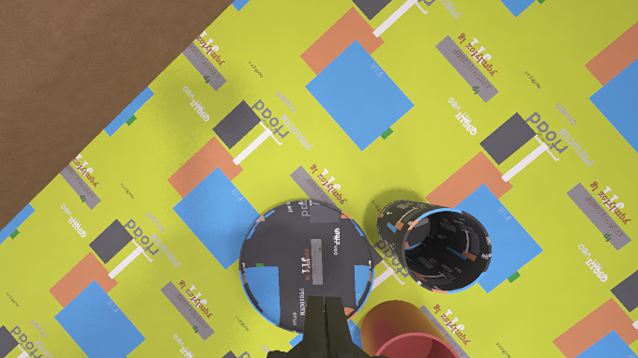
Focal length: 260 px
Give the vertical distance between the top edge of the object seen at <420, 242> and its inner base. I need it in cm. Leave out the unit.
10.1
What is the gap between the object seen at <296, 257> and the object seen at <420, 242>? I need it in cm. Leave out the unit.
1.4
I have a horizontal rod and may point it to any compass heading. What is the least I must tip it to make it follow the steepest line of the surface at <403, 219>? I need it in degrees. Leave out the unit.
88
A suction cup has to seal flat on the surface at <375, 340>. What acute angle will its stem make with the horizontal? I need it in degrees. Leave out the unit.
1
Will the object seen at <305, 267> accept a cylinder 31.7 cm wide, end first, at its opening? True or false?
false
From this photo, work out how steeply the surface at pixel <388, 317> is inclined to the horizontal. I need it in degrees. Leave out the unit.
89
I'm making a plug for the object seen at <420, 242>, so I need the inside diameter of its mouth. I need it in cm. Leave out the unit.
6.4
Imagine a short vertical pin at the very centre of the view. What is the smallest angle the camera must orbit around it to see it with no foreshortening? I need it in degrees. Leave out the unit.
89
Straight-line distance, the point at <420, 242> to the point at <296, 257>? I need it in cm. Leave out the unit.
14.8
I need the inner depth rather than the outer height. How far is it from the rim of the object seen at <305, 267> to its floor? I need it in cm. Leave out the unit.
1.3
